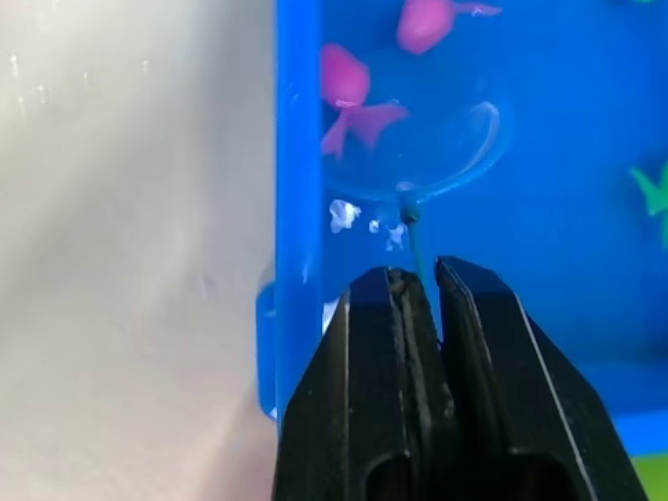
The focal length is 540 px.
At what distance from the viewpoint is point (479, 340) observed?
0.066m

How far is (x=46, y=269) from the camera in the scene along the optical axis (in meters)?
0.193

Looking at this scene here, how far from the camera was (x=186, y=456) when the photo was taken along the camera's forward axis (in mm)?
190

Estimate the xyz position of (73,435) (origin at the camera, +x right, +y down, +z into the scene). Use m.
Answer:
(-0.087, 0.062, 0.186)

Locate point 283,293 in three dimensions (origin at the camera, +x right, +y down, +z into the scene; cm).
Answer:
(-1.1, 0.9, 11.8)

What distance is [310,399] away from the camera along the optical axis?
2.46 inches

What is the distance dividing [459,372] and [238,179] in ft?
0.504

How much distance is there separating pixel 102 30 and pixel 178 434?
6.03 inches

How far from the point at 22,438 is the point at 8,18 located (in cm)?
15.1

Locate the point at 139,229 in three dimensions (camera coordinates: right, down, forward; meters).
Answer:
(-0.070, -0.008, 0.200)

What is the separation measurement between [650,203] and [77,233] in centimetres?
21.4

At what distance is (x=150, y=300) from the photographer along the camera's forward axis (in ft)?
0.644

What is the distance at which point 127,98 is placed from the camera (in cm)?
20.7

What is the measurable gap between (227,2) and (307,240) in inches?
5.61

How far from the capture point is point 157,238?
0.200m

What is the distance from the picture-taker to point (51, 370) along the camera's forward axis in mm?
188

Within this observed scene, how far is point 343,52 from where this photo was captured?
0.188m

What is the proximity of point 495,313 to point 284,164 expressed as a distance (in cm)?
6.9
